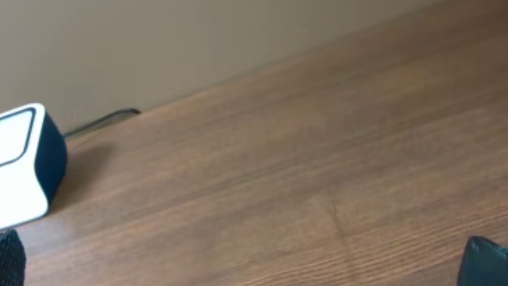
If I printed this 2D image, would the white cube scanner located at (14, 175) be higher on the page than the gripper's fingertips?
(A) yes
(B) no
A
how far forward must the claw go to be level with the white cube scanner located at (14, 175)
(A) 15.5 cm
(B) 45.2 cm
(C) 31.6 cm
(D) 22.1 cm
C
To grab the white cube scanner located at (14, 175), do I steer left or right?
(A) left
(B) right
A
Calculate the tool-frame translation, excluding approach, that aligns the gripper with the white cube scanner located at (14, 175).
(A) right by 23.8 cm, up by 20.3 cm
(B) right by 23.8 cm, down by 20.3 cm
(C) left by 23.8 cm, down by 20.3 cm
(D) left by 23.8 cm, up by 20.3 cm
C
